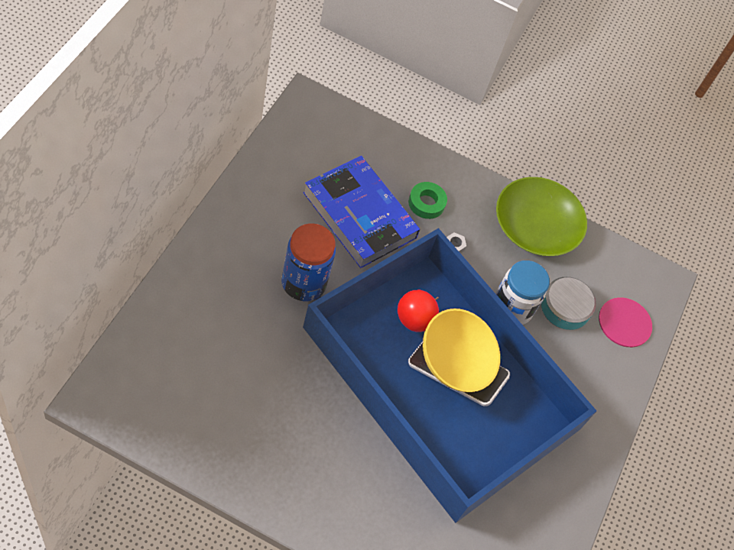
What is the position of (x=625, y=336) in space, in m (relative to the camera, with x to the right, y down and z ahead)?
(0.425, 0.101, 1.751)

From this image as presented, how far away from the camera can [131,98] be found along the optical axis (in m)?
1.44

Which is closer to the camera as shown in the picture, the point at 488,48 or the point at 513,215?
the point at 513,215

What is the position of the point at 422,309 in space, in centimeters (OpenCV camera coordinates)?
(8.4, 5.3, 162.0)

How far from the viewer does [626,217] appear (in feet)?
9.81

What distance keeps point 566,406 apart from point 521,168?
1472 millimetres

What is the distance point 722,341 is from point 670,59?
98.0 centimetres

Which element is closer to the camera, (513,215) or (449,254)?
(449,254)

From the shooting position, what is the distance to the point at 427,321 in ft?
5.33

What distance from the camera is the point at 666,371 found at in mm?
2760

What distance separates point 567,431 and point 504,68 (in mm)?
1841

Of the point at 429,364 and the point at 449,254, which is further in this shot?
the point at 449,254

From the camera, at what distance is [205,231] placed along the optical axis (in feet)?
5.66

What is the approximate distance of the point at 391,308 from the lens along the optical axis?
1.71 meters

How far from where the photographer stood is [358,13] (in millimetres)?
3045

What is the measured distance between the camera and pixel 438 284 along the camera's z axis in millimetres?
1744

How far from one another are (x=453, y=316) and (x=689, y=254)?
5.045ft

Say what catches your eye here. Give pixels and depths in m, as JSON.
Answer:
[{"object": "jar", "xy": [308, 262], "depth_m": 1.587}, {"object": "book", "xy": [361, 211], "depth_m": 1.758}]
